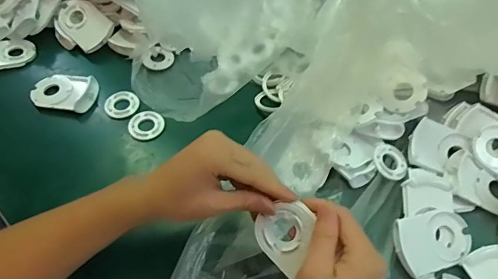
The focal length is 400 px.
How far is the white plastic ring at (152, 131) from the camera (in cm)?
51.4
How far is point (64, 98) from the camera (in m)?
0.532
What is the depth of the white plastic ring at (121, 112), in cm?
53.3
